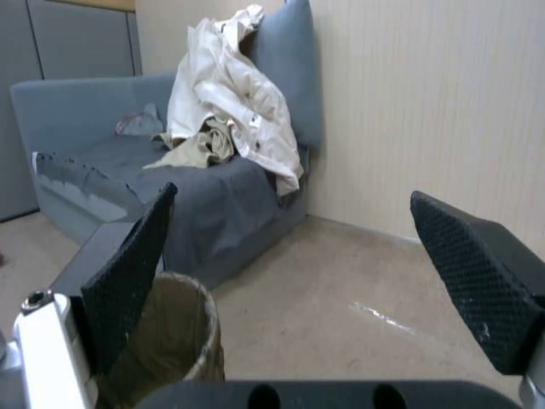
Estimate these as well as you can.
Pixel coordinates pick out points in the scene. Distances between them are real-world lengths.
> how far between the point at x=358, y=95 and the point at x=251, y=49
Looks like 17.4 inches.
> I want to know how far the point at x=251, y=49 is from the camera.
Roughly 43.6 inches.
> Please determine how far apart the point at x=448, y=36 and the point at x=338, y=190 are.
They're about 21.8 inches apart.
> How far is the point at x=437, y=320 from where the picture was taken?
I'd estimate 28.2 inches.
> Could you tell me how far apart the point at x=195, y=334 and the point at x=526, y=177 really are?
They're about 38.5 inches apart.
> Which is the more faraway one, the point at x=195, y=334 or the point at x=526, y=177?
The point at x=526, y=177 is the more distant one.
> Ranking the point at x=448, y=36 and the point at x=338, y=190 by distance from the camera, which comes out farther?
Farther: the point at x=338, y=190
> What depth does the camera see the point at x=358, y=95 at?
Close to 41.7 inches.
